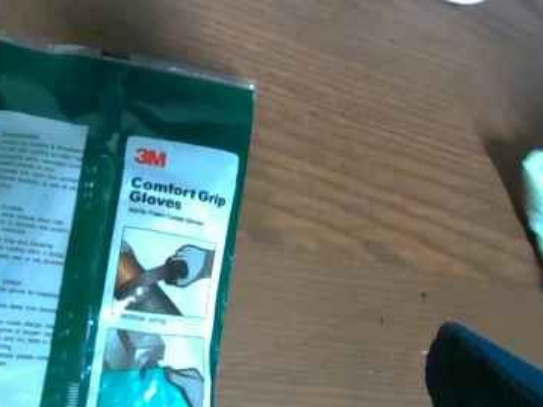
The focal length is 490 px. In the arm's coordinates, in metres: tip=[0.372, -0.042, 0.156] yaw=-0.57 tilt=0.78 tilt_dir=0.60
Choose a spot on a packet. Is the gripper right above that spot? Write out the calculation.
Packet: at (89, 260)
Going straight down, the gripper lands at: (85, 320)
Gap right in the picture ≈ 0.000 m
Gap up in the picture ≈ 0.027 m
Picture right, in the arm's axes = (cos(yaw), sin(yaw)) = (cos(-0.57), sin(-0.57)) = (0.842, -0.540)
Picture up, in the arm's axes = (-sin(yaw), cos(yaw)) = (0.540, 0.842)
Move = gap right · picture right + gap up · picture up = 0.000 · (0.842, -0.540) + 0.027 · (0.540, 0.842) = (0.015, 0.023) m
Goal = tip + move = (0.372, -0.042) + (0.015, 0.023) = (0.387, -0.019) m
Length of the move = √(0.015² + 0.023²) = 0.027 m
Lined up (within 0.02 m)? 0.027 ≥ 0.02, so no
